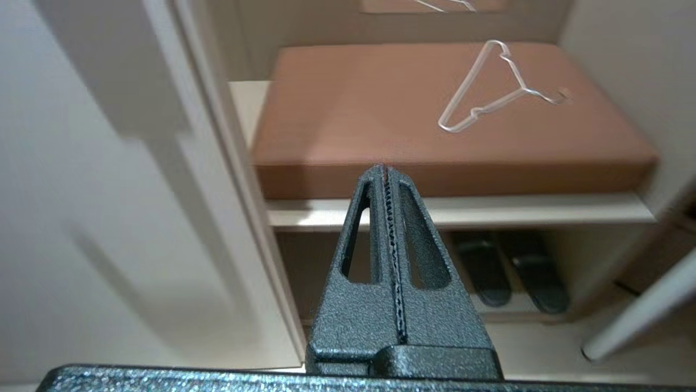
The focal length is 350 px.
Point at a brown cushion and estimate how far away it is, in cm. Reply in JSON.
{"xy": [380, 109], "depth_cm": 65.9}
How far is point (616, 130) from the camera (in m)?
0.600
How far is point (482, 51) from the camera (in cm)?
80.7
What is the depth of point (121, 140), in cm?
34.3
